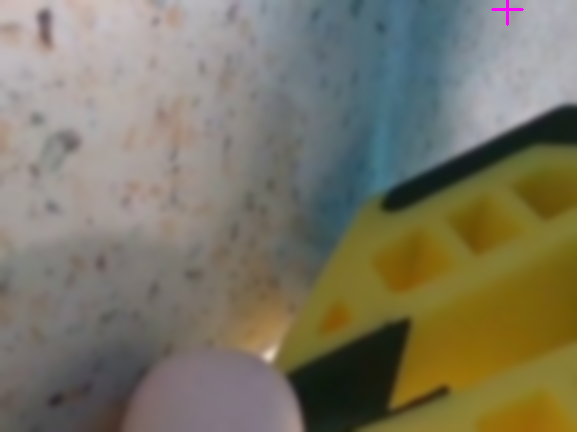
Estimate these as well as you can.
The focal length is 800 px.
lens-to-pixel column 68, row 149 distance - 3.1 inches
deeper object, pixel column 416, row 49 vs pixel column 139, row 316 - Pixel column 416, row 49
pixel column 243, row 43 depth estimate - 4.2 inches
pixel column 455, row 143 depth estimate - 8.1 inches
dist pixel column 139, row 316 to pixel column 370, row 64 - 2.8 inches
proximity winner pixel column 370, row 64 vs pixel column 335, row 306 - Pixel column 335, row 306
